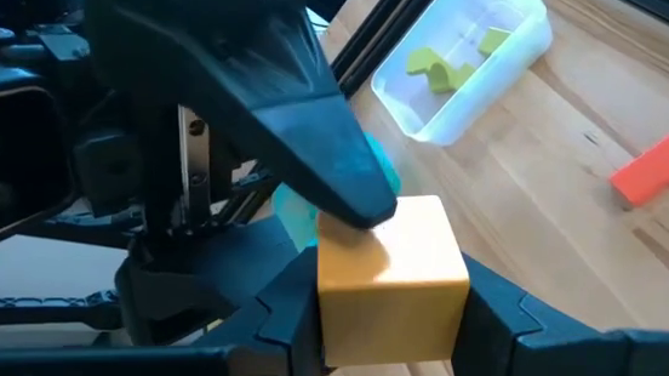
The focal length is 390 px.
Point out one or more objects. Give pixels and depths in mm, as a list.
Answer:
- orange-yellow cube [394, 268]: 82 mm

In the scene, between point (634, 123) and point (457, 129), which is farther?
point (457, 129)

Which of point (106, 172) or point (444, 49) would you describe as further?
point (444, 49)

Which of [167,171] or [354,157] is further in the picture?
[167,171]

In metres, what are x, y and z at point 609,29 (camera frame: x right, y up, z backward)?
(0.268, 0.154, -0.379)

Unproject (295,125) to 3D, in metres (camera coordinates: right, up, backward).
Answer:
(-0.009, 0.014, -0.090)

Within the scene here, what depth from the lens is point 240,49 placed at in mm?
109

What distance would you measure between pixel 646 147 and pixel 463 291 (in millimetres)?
356

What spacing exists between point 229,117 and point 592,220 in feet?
1.201

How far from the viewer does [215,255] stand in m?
0.148

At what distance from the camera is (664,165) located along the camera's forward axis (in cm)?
30.8

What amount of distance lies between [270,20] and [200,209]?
0.251 feet

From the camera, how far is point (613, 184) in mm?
333

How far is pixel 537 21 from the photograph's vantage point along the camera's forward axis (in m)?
0.381

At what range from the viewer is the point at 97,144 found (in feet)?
0.411

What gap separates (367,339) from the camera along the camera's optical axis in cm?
8.6

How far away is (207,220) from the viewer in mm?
158

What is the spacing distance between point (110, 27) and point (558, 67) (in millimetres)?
433
